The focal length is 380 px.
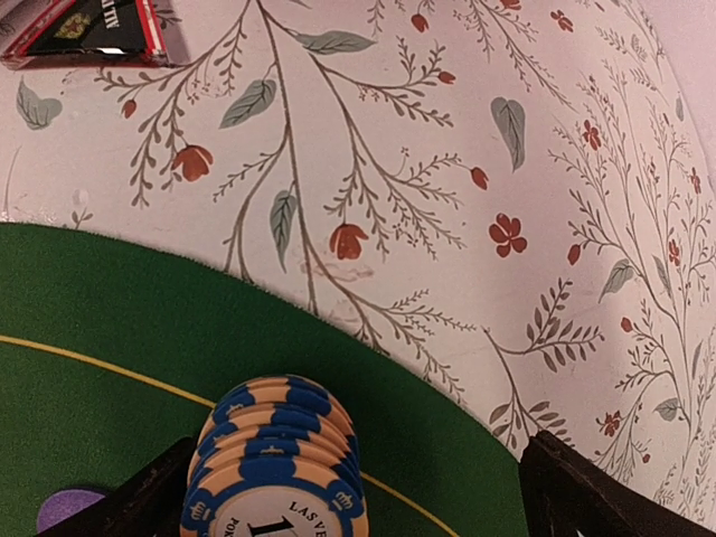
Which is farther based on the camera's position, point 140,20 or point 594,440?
point 594,440

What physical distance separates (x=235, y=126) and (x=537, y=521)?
0.14 m

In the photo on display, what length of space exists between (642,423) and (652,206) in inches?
4.60

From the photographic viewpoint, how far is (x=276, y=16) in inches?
4.55

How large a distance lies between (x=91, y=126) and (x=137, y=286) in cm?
5.5

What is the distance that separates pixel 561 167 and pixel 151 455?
7.25 inches

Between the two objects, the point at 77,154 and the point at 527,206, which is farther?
the point at 527,206

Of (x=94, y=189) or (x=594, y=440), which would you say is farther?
(x=594, y=440)

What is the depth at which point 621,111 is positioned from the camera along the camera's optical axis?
0.545 ft

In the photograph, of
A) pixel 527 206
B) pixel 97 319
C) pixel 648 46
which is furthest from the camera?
pixel 648 46

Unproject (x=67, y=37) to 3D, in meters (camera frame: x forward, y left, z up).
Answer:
(0.088, 0.101, 0.079)

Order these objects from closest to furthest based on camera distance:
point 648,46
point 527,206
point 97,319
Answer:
point 97,319 < point 527,206 < point 648,46

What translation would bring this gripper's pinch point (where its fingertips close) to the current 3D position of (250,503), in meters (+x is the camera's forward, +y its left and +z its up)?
(-0.031, 0.023, 0.006)

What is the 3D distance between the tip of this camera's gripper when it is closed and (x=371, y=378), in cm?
2.6

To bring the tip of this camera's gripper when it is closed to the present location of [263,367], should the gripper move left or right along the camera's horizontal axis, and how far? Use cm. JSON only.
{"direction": "left", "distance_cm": 2.8}

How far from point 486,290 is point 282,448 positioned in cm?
8.7

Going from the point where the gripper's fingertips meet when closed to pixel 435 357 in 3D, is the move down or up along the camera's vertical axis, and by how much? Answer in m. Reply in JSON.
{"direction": "up", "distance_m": 0.023}

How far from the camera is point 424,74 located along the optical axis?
0.13 metres

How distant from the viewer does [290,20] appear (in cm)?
11.7

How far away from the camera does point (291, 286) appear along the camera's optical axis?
0.11 metres

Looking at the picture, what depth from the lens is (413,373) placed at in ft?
0.38

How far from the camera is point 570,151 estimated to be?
5.82 inches

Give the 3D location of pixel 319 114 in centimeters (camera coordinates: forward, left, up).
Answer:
(11.6, 1.3, 4.9)

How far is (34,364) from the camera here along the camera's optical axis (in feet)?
0.27

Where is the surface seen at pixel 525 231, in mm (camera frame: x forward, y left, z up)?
(135, -62, 13)

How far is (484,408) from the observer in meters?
0.12

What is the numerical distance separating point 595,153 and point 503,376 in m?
0.12
